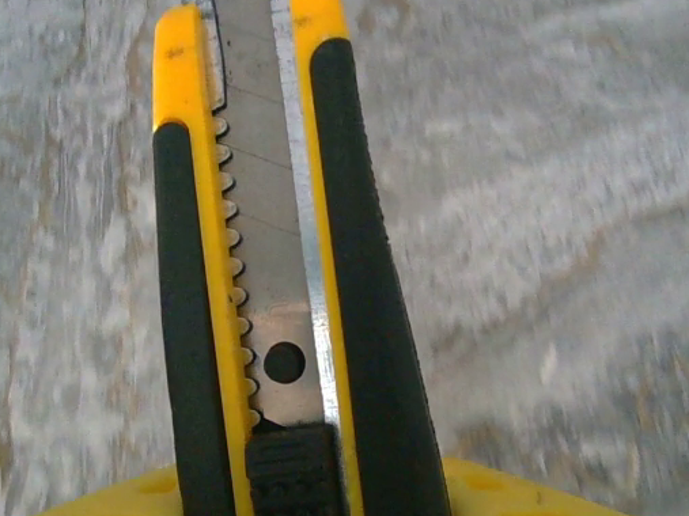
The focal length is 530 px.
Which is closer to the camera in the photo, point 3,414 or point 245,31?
point 245,31

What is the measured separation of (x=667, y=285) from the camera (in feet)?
0.463

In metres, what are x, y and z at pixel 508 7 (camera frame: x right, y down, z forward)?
(0.044, -0.067, 0.148)

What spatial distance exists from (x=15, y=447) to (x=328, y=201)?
0.505 ft

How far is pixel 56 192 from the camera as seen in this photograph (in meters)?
0.161

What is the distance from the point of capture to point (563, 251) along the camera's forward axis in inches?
5.68

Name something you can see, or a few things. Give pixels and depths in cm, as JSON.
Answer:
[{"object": "yellow-and-black utility knife", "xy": [275, 311], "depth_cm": 7.4}]

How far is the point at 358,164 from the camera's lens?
72 millimetres

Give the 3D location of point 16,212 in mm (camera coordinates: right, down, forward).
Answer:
(-104, -15, 163)

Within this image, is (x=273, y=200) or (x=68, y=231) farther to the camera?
(x=68, y=231)

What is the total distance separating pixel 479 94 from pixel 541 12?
0.026 meters

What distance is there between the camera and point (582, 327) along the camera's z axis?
0.470 ft

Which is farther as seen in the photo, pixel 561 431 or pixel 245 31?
pixel 561 431

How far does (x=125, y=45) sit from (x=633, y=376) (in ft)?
0.567

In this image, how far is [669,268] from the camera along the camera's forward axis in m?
0.141

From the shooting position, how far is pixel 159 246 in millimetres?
74

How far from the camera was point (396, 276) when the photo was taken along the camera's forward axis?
7.1 centimetres

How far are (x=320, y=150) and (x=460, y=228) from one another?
0.272ft
